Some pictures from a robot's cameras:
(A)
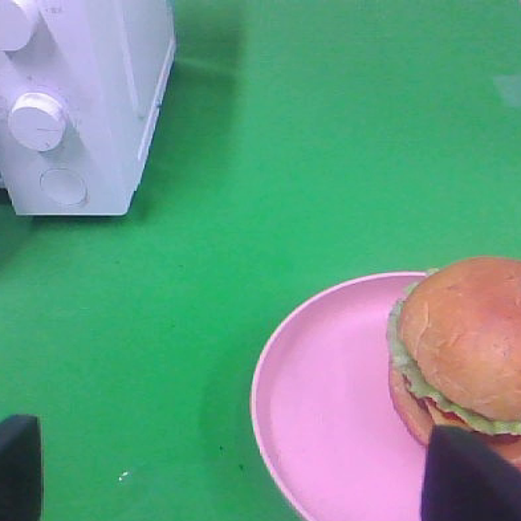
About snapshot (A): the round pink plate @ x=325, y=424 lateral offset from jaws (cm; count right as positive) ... 5.7
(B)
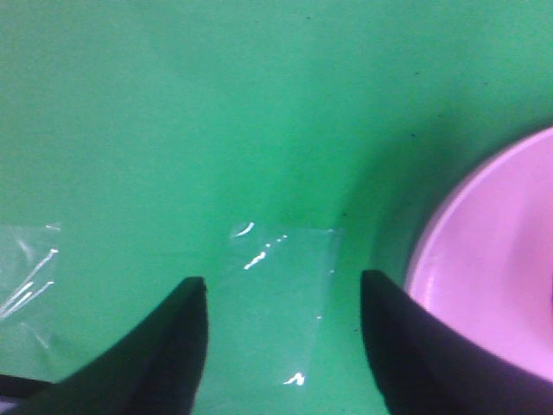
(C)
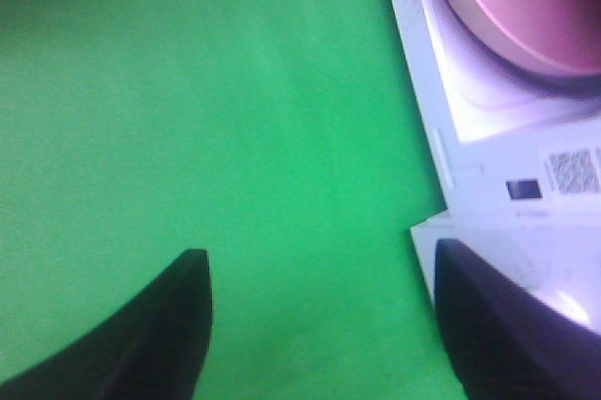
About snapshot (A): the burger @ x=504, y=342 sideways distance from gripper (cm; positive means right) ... 13.3
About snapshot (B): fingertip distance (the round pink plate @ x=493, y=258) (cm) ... 14.7
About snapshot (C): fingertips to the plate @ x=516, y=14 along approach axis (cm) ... 22.4
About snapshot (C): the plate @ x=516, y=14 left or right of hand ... right
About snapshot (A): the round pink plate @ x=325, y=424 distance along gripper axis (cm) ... 24.5
